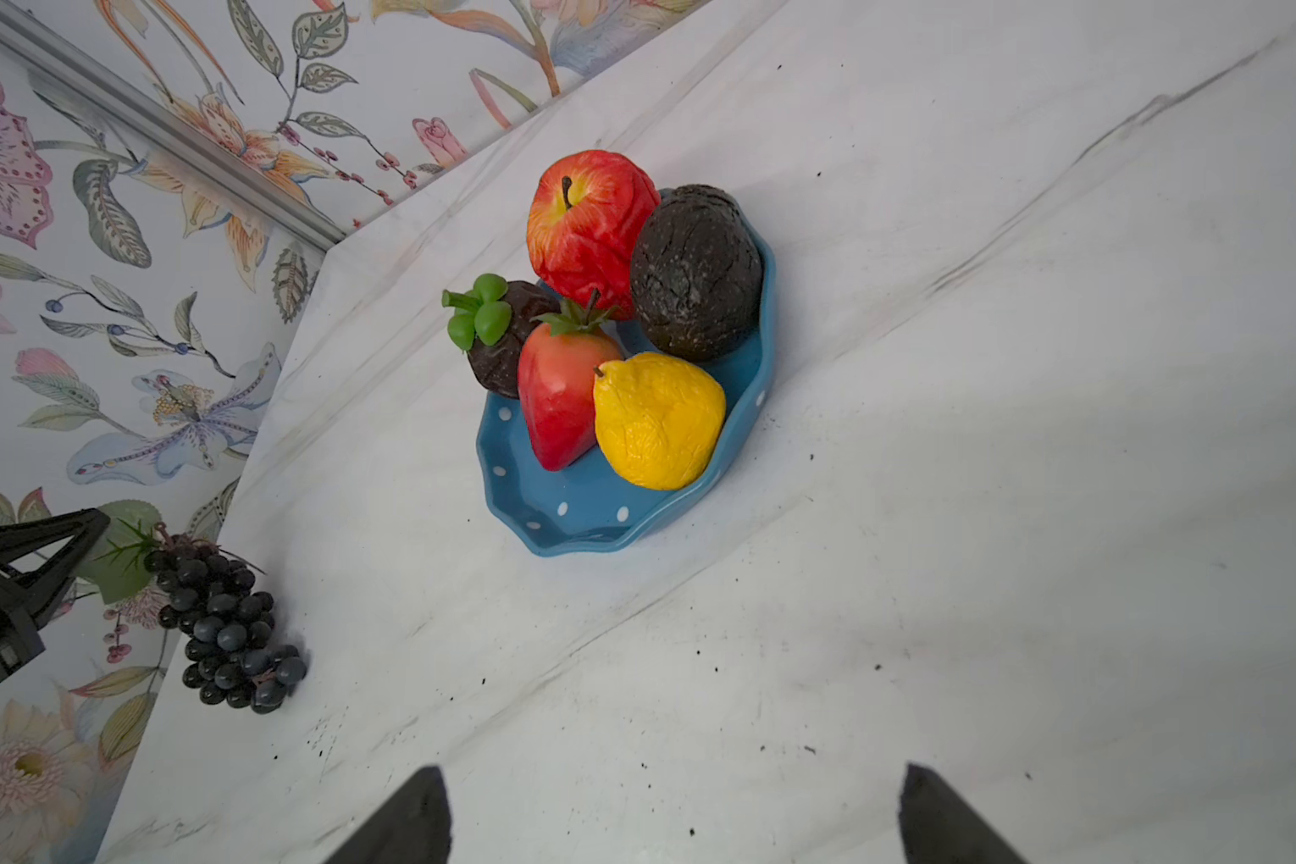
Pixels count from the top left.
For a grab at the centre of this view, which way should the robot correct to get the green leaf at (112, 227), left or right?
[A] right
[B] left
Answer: B
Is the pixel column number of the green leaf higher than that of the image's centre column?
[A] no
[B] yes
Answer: A
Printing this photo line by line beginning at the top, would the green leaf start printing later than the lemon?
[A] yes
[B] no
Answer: B
